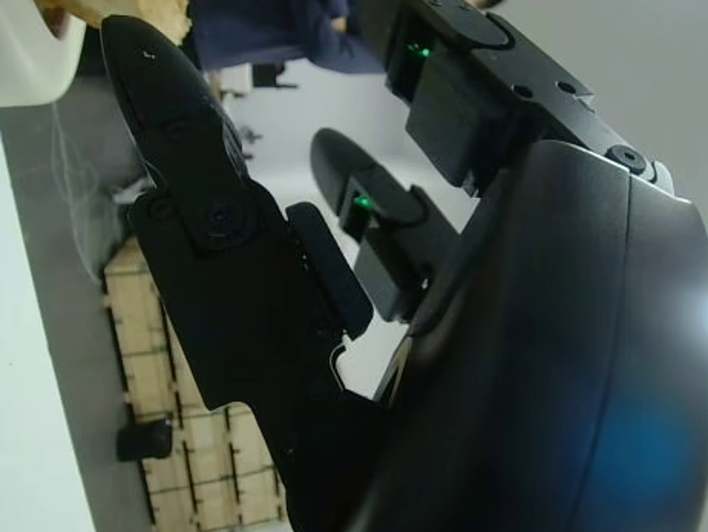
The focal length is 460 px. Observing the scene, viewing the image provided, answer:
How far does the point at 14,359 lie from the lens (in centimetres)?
43.7

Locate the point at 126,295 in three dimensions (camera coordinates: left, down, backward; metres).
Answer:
(1.517, 0.191, -3.241)

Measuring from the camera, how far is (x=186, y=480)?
3.66 m

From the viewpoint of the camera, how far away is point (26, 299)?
47.0cm

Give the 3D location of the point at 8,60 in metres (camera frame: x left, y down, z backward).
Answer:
(0.097, -0.058, -0.135)

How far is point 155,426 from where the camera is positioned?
11.223 feet

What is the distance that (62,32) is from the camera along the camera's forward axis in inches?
6.46

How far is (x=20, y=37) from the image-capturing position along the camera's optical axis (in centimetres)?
13.4

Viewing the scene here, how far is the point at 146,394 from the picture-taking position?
135.65 inches

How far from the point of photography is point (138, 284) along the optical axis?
323.3cm

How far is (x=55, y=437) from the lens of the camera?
1.630ft
